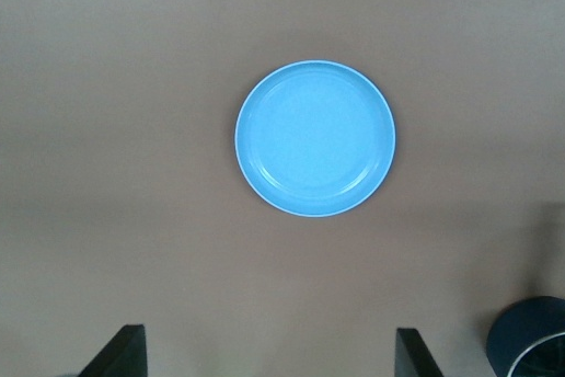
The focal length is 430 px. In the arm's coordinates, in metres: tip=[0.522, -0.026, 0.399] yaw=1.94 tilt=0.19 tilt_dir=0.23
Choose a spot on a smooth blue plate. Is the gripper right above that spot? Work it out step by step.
Smooth blue plate: pixel (315, 138)
Where the gripper would land: (298, 138)
Offset right in the image: about 0.022 m
Offset up in the image: about -0.001 m
Image right, in the arm's axes = (cos(yaw), sin(yaw)) = (cos(1.94), sin(1.94)) = (-0.361, 0.933)
Image up, in the arm's axes = (-sin(yaw), cos(yaw)) = (-0.933, -0.361)
Move = offset right * image right + offset up * image up = 0.022 * (-0.361, 0.933) + (-0.001) * (-0.933, -0.361) = (-0.007, 0.021) m
Goal = tip + move = (0.522, -0.026) + (-0.007, 0.021) = (0.515, -0.005) m
Distance to move = sqrt((-0.007)^2 + 0.021^2) = 0.022 m
Lined up (within 0.02 m)? 0.022 >= 0.02, so no
